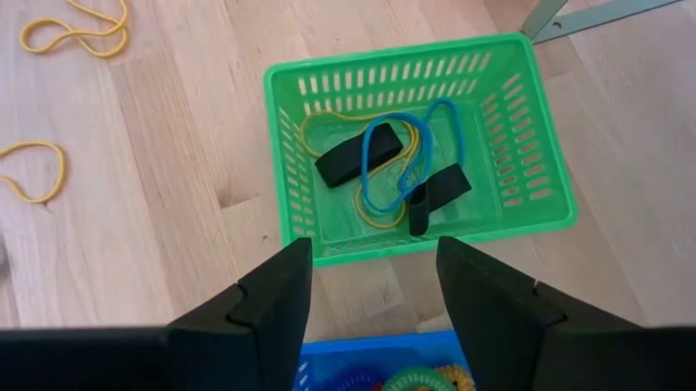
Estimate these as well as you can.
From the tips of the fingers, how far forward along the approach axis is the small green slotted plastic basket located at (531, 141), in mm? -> 107
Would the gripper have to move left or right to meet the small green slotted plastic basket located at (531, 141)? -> right
